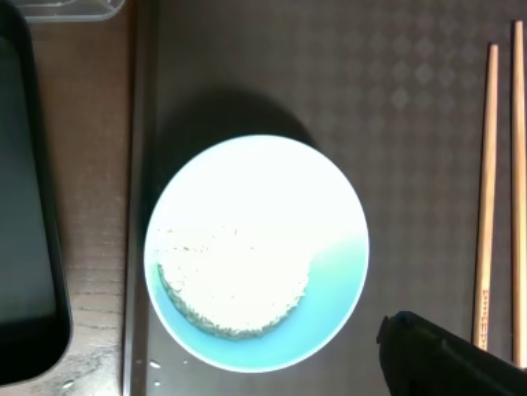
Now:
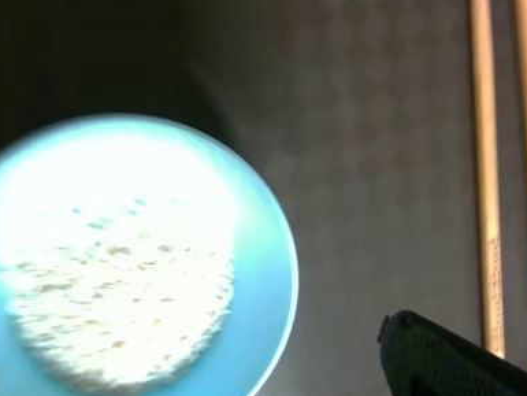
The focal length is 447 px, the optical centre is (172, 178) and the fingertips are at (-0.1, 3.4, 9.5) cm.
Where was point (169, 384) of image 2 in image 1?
[258, 334]
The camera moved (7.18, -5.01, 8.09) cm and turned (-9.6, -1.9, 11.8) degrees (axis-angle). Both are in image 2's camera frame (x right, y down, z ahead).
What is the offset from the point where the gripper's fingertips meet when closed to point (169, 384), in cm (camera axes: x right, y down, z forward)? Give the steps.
Match in image 1: (258, 334)
Lens distortion: small
Without the rotation = (258, 334) rotated by (9.6, 1.9, -11.8) degrees = (291, 234)
Disparity in y = 234 - 384 = -150 px
Pixels from centre = 234 - 178 = 56 px
Depth = (focal length * move down - pixels from centre * move ahead) / disparity = (447 * (-5.01) - 56 * 8.09) / (-150) = (-2239.47 - 453.04) / (-150) = -2692.51 / (-150) = 18.0 cm
Right of the camera = (x - centre x) * depth / focal length = (169 - 172) * 18.0 / 447 = -0.1 cm
Down from the camera = (y - centre y) * depth / focal length = (384 - 178) * 18.0 / 447 = 8.3 cm
Offset = (right, down, depth) - fingertips = (-0.1, 8.3, 18.0) - (-0.1, 3.4, 9.5) = (0.0, 4.9, 8.5) cm
Would closing now pinch that exact spot? no
